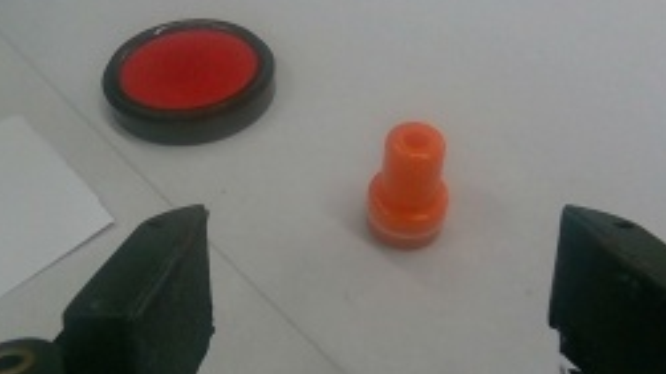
How far does the orange spool lie from the point of view of this shot, in cm?
Approximately 17.5 centimeters
The orange spool width, in cm?
Approximately 2.4 centimeters
Guess the length of the orange spool. [cm]
Approximately 4.0 centimeters
